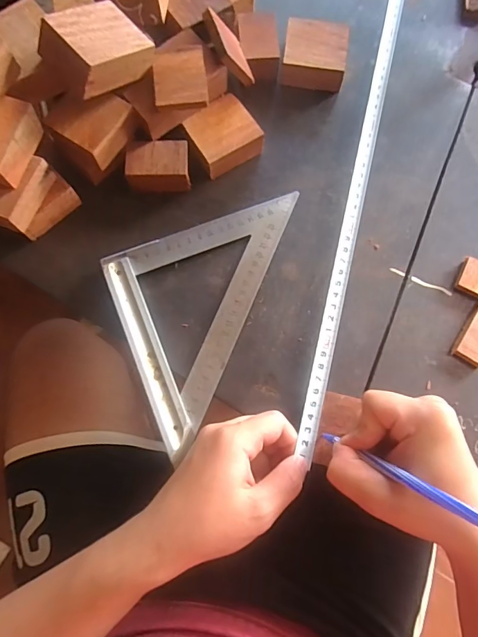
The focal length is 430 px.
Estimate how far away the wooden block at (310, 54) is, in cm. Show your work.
Endpoints: (320, 20), (310, 90)
True span ~ 7.0 cm
Span in pixels = sqrt((320 - 310)**2 + (90 - 20)**2) = 71 px
Depth = focal length * true span / span in pixels = 430 * 7.0 / 71 = 42.4 cm
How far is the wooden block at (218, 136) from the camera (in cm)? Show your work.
Endpoints: (210, 104), (245, 162)
True span ~ 6.4 cm
Span in pixels = sqrt((245 - 210)**2 + (162 - 104)**2) = 68 px
Depth = focal length * true span / span in pixels = 430 * 6.4 / 68 = 40.5 cm
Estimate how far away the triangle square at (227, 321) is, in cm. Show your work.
Endpoints: (102, 259), (174, 466)
True span ~ 19.2 cm
Span in pixels = sqrt((174 - 102)**2 + (466 - 259)**2) = 219 px
Depth = focal length * true span / span in pixels = 430 * 19.2 / 219 = 37.7 cm
